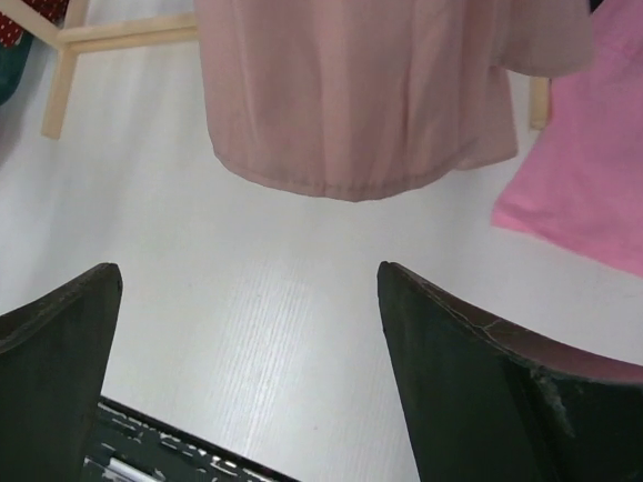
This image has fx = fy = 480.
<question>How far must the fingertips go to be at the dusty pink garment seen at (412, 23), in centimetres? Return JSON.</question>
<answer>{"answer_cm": 8.7}</answer>
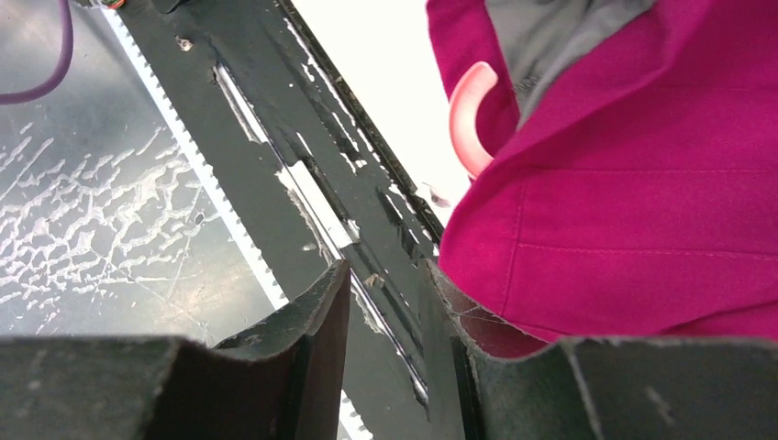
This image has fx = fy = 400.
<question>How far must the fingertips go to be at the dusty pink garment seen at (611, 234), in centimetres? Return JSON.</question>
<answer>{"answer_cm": 11.3}</answer>
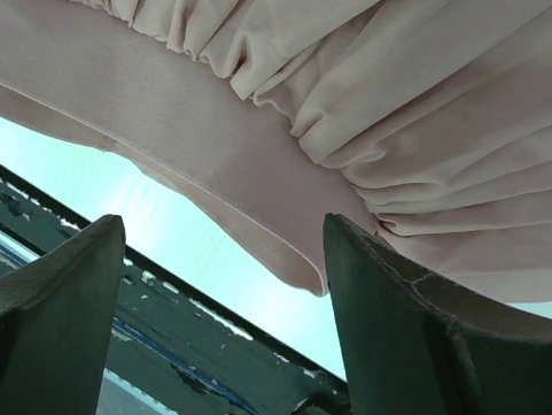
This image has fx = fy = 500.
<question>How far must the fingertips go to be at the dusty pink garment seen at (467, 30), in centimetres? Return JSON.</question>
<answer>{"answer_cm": 9.7}</answer>
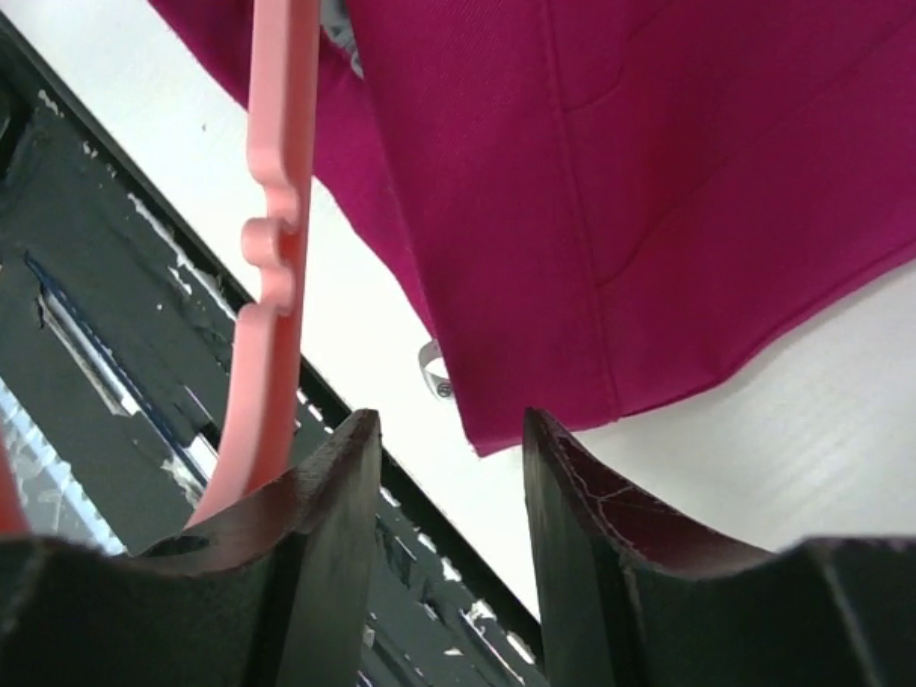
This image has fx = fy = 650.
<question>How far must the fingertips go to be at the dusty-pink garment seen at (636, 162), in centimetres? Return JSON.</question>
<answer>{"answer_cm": 8.8}</answer>
